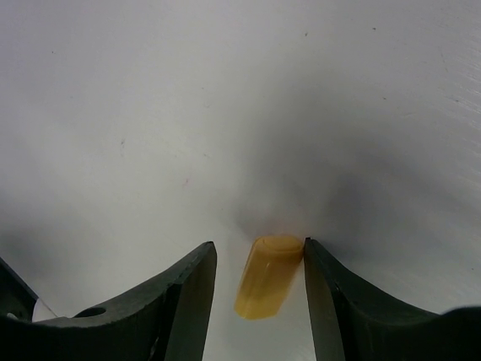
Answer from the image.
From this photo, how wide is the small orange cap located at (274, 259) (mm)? 22 mm
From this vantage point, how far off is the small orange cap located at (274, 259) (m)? 0.141 m
